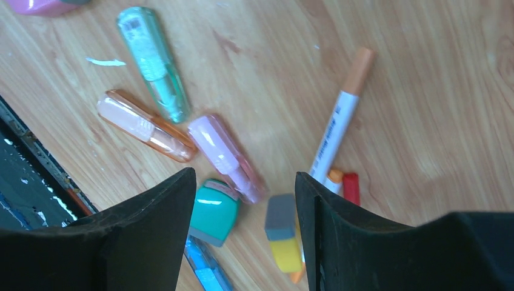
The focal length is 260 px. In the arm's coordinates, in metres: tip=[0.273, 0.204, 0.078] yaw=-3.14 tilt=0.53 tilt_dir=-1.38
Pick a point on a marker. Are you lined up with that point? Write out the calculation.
Marker: pixel (337, 127)
Where the gripper would land: (256, 138)
Error right in the picture ≈ 0.060 m
Error up in the picture ≈ 0.014 m
Picture right, in the arm's axes = (cos(yaw), sin(yaw)) = (cos(-3.14), sin(-3.14)) = (-1.000, -0.002)
Picture up, in the arm's axes = (-sin(yaw), cos(yaw)) = (0.002, -1.000)
Move = error right × picture right + error up × picture up = 0.060 × (-1.000, -0.002) + 0.014 × (0.002, -1.000) = (-0.060, -0.014) m
New position = tip + move = (0.273, 0.204) + (-0.060, -0.014) = (0.213, 0.190) m
Distance to move = √((-0.060)² + (-0.014)²) = 0.062 m
Lined up (within 0.02 m)? 0.062 ≥ 0.02, so no
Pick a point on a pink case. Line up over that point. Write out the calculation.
Pink case: pixel (224, 154)
Where the gripper would land: (256, 138)
Error right in the picture ≈ -0.024 m
Error up in the picture ≈ -0.010 m
Picture right, in the arm's axes = (cos(yaw), sin(yaw)) = (cos(-3.14), sin(-3.14)) = (-1.000, -0.002)
Picture up, in the arm's axes = (-sin(yaw), cos(yaw)) = (0.002, -1.000)
Move = error right × picture right + error up × picture up = -0.024 × (-1.000, -0.002) + (-0.010) × (0.002, -1.000) = (0.024, 0.010) m
New position = tip + move = (0.273, 0.204) + (0.024, 0.010) = (0.297, 0.214) m
Distance to move = √(0.024² + 0.010²) = 0.026 m
Lined up before the move (within 0.02 m)? 0.026 ≥ 0.02, so no
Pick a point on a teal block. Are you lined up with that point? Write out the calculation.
Teal block: pixel (215, 212)
Where the gripper would land: (256, 138)
Error right in the picture ≈ -0.033 m
Error up in the picture ≈ -0.060 m
Picture right, in the arm's axes = (cos(yaw), sin(yaw)) = (cos(-3.14), sin(-3.14)) = (-1.000, -0.002)
Picture up, in the arm's axes = (-sin(yaw), cos(yaw)) = (0.002, -1.000)
Move = error right × picture right + error up × picture up = -0.033 × (-1.000, -0.002) + (-0.060) × (0.002, -1.000) = (0.033, 0.060) m
New position = tip + move = (0.273, 0.204) + (0.033, 0.060) = (0.306, 0.264) m
Distance to move = √(0.033² + 0.060²) = 0.068 m
Lined up (within 0.02 m)? 0.068 ≥ 0.02, so no
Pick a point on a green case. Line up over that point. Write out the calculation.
Green case: pixel (152, 61)
Where the gripper would land: (256, 138)
Error right in the picture ≈ -0.073 m
Error up in the picture ≈ 0.060 m
Picture right, in the arm's axes = (cos(yaw), sin(yaw)) = (cos(-3.14), sin(-3.14)) = (-1.000, -0.002)
Picture up, in the arm's axes = (-sin(yaw), cos(yaw)) = (0.002, -1.000)
Move = error right × picture right + error up × picture up = -0.073 × (-1.000, -0.002) + 0.060 × (0.002, -1.000) = (0.073, -0.060) m
New position = tip + move = (0.273, 0.204) + (0.073, -0.060) = (0.346, 0.144) m
Distance to move = √(0.073² + (-0.060)²) = 0.094 m
Lined up before the move (within 0.02 m)? 0.094 ≥ 0.02, so no
